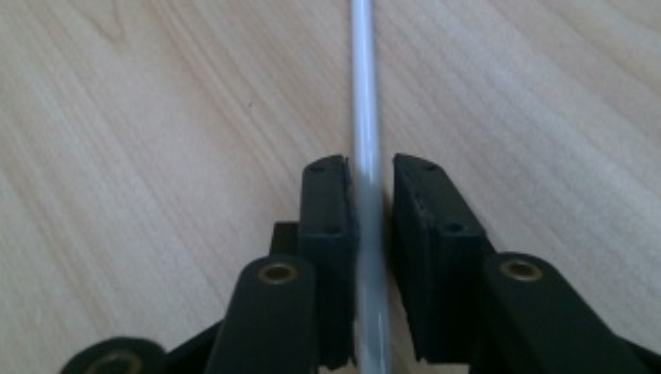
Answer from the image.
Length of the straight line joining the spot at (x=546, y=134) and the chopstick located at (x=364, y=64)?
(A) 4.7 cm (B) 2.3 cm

A

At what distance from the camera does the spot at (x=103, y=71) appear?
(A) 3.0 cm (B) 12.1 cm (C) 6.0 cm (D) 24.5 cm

B

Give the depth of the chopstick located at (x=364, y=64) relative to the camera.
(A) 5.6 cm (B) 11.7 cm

B

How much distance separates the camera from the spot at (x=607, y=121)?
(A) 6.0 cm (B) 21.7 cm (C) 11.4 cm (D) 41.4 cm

C

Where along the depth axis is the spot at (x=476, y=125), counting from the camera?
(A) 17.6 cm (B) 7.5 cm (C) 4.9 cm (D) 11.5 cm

D

